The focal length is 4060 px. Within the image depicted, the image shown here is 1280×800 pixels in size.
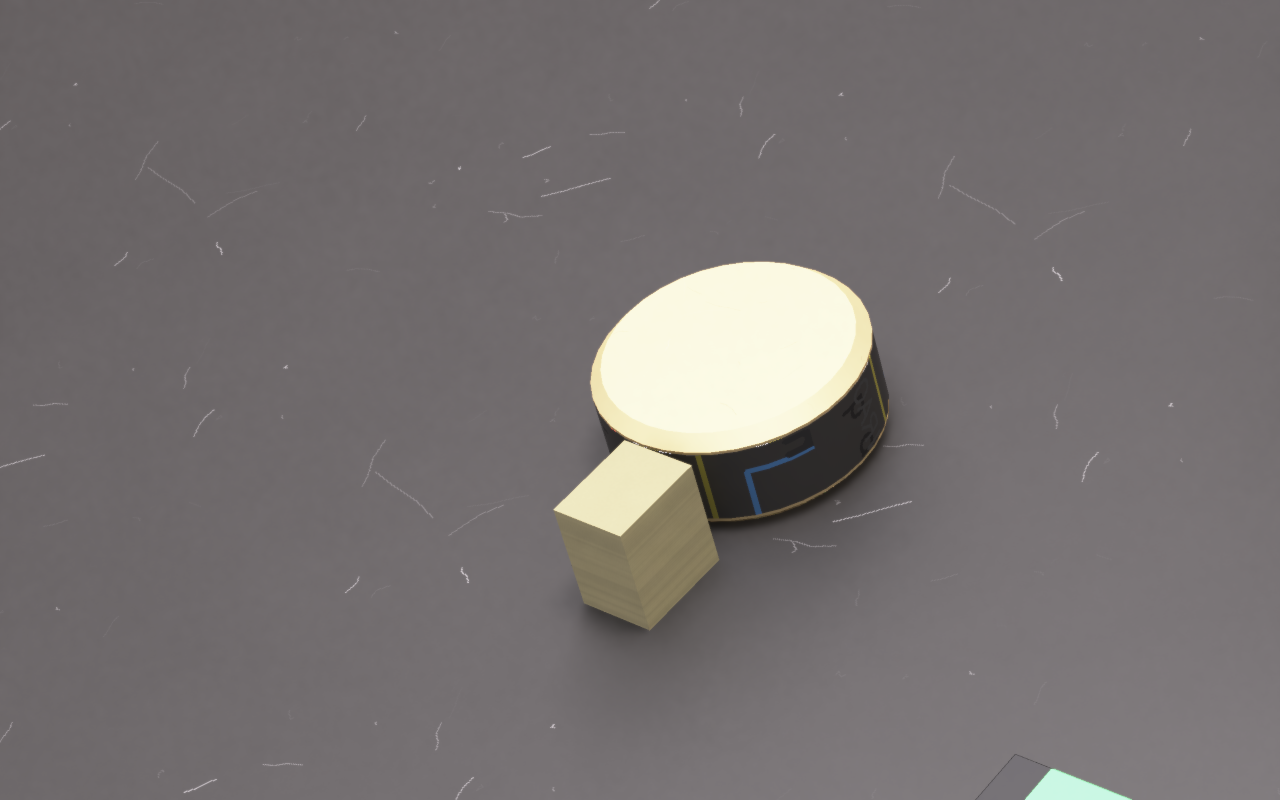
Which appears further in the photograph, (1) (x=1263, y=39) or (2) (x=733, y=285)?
(1) (x=1263, y=39)

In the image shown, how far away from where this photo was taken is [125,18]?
1476mm

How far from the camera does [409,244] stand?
4.364 feet

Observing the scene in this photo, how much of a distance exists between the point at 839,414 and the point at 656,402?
0.054m

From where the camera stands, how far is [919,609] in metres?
1.143

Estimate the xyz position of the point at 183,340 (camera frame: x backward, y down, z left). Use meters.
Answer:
(-1.319, -0.019, 0.148)

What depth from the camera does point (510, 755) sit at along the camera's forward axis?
113.6cm

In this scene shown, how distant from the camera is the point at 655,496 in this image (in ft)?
3.767

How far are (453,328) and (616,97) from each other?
12.1 centimetres

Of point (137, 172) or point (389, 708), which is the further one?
point (137, 172)

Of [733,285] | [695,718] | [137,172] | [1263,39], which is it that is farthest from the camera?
[137,172]

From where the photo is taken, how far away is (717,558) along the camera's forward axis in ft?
3.862

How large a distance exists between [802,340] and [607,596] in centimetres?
9.6

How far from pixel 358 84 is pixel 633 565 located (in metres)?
0.319

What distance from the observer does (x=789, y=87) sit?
134.8 centimetres

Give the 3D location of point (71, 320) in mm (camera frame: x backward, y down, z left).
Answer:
(-1341, -26, 188)

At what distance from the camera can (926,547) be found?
1.162 metres
